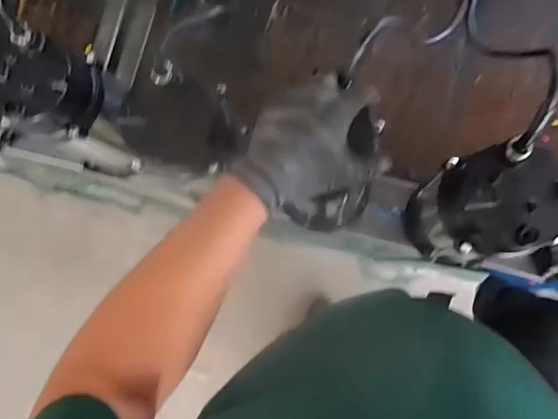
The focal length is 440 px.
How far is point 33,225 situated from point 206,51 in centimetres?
119.8

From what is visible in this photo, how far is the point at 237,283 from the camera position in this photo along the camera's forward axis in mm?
1351

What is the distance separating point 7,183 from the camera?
1.555 metres

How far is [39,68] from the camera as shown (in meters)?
0.513

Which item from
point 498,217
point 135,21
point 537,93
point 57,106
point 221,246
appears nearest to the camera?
point 221,246

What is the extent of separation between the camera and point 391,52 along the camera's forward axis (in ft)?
2.391

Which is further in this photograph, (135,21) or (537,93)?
(135,21)

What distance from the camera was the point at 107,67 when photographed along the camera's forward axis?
30.09 inches

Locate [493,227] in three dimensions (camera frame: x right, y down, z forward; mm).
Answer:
(228, 19, 472)

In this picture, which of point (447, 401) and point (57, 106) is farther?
point (57, 106)

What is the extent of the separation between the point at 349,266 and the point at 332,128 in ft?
3.671

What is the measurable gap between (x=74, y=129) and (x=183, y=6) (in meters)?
0.337

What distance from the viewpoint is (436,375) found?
34.1cm

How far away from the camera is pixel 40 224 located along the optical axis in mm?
1585

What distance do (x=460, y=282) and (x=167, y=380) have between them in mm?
1212

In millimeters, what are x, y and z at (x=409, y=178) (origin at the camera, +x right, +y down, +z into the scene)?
(204, -48, 691)

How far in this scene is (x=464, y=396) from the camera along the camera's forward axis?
0.319 meters

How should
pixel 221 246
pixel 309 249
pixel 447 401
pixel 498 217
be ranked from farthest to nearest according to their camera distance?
1. pixel 309 249
2. pixel 498 217
3. pixel 221 246
4. pixel 447 401

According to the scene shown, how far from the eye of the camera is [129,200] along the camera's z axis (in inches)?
60.24

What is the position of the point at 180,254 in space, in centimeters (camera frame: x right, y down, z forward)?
(-9.0, 4.1, 40.1)

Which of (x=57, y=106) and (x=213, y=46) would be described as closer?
(x=57, y=106)

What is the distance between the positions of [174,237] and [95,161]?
389 mm

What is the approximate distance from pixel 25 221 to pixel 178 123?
1.357 m
